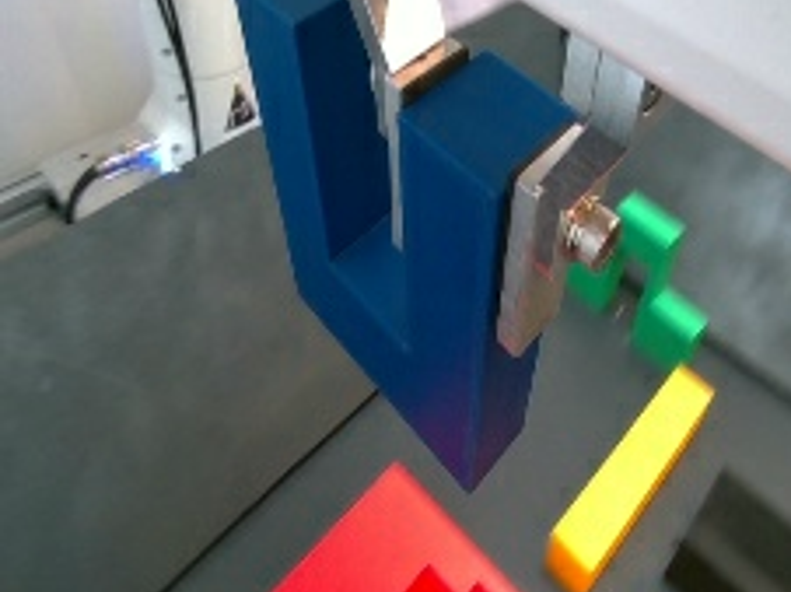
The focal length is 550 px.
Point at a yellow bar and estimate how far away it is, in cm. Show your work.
Position in the image: (603, 516)
Edge pixels: (557, 580), (697, 379)
Size in the image = sqrt((697 - 557)^2 + (580 - 379)^2) = 245 px
Actual size: about 20.7 cm
Depth = focal length * actual size / size in the image = 550 * 20.7 / 245 = 46.5 cm
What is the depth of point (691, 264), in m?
0.604
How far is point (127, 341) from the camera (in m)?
0.404
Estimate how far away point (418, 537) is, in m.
0.394
